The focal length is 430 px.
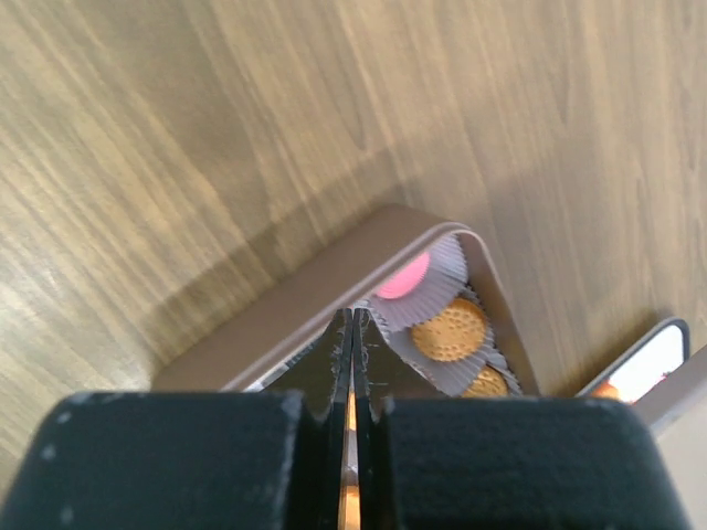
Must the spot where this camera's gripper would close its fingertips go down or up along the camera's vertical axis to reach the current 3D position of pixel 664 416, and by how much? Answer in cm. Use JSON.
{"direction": "down", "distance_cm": 3.7}

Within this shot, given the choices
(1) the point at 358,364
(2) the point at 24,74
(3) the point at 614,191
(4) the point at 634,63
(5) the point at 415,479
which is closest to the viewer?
(5) the point at 415,479

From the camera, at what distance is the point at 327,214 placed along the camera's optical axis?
0.772ft

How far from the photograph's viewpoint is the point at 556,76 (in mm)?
279

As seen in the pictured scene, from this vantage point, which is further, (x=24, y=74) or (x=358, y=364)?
(x=24, y=74)

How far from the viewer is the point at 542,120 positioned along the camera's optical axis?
0.28 metres

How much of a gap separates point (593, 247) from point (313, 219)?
246mm

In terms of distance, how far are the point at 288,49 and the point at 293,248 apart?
98mm

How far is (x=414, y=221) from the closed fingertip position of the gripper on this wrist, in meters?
0.08

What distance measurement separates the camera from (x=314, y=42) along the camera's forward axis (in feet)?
0.68

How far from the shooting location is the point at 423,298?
0.25m

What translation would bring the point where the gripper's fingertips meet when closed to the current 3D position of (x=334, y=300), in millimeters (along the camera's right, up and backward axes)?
(-8, 4, -39)

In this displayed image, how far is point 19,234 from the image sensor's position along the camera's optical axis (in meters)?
0.18

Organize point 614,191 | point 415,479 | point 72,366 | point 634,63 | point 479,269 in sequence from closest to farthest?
point 415,479, point 72,366, point 479,269, point 634,63, point 614,191

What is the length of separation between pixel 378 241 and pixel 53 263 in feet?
0.48

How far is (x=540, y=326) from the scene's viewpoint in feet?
1.14

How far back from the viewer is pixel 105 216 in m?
0.19

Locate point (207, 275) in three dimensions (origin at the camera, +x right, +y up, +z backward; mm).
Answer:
(-75, -4, -216)

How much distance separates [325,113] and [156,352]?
148mm

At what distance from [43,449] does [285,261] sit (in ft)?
0.66

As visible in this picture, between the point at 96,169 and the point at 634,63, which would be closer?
the point at 96,169

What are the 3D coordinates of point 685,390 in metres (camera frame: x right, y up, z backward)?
(0.122, -0.045, -0.158)

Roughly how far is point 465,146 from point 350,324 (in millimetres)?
176

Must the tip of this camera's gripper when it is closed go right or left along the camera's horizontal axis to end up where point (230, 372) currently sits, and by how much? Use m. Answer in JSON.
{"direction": "left", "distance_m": 0.052}

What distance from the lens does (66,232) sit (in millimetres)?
183

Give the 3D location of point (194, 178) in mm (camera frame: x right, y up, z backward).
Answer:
(-75, 42, -200)
